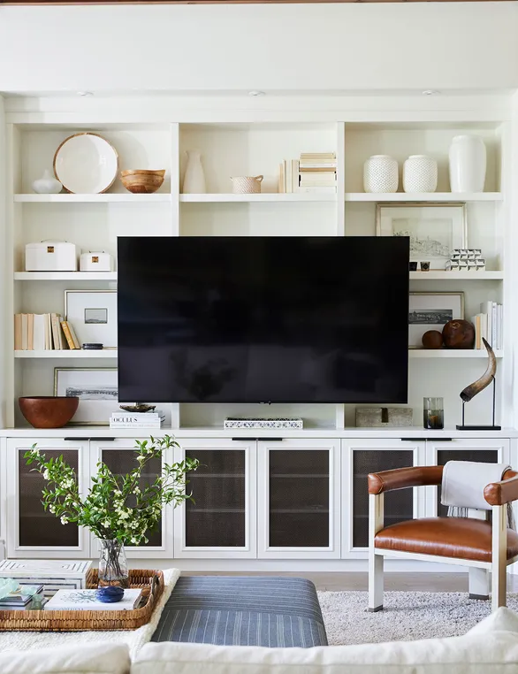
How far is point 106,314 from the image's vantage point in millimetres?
5320

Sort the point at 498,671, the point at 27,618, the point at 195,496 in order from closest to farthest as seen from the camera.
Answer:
the point at 498,671
the point at 27,618
the point at 195,496

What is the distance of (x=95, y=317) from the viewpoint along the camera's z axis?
531 cm

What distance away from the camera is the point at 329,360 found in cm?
497

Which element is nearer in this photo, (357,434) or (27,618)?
(27,618)

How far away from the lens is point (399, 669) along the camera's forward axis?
1.21m

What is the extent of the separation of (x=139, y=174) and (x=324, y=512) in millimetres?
2275

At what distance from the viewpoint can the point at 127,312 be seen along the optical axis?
4976 millimetres

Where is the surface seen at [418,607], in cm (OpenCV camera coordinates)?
(78, 132, 409)

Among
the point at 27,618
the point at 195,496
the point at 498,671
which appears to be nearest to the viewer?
the point at 498,671

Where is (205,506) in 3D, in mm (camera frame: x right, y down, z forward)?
(-310, 981, 4853)

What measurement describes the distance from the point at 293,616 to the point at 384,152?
3501 millimetres

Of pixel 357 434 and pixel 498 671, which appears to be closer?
pixel 498 671

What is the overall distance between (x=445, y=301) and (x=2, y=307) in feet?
8.85

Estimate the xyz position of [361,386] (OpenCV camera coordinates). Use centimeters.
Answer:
(60, 29, 497)

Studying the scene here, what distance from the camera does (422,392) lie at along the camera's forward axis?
5.32m

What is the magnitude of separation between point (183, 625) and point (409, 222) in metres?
3.43

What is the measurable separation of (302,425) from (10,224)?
2.14m

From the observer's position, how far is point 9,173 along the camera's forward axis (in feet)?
16.7

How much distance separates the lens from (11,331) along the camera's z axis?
200 inches

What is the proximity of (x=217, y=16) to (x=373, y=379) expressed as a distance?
2.27 meters

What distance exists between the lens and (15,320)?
5.12m

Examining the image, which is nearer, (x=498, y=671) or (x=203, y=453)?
(x=498, y=671)
